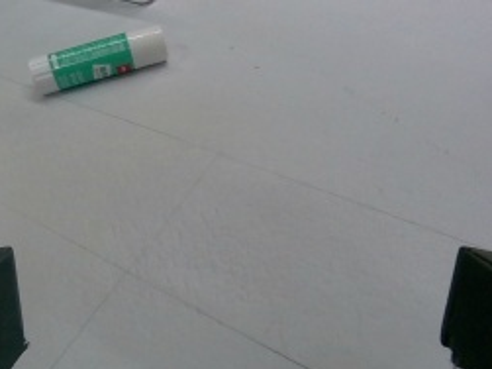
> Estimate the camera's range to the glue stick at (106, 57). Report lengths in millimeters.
295 mm
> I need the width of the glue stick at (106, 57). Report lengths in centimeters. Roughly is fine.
2 cm
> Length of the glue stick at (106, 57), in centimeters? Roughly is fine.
10 cm
